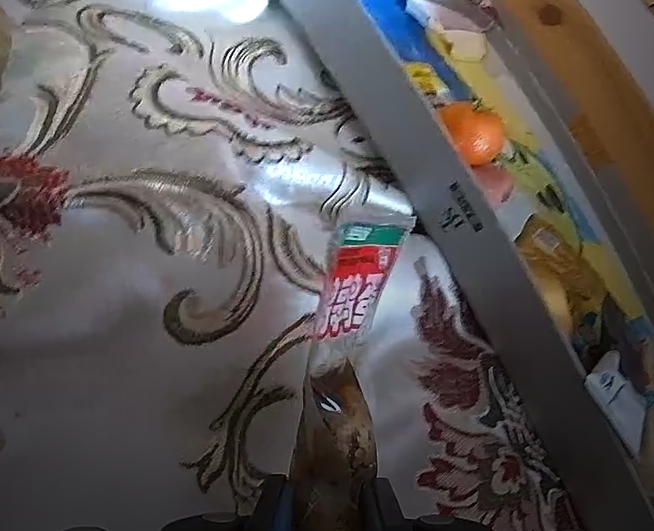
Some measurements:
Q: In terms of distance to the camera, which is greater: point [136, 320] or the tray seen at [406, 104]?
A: the tray seen at [406, 104]
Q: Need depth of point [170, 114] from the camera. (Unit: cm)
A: ~21.6 centimeters
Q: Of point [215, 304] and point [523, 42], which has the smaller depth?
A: point [215, 304]
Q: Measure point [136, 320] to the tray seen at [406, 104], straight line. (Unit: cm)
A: ~15.9 centimeters
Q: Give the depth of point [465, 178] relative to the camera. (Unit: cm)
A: ~26.6 centimeters
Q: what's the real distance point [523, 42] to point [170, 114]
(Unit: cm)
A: ~36.6 centimeters
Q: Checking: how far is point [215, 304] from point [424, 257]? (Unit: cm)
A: ~10.3 centimeters
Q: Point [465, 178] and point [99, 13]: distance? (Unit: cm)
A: ~17.9 centimeters
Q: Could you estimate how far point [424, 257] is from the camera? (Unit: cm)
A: ~26.9 centimeters
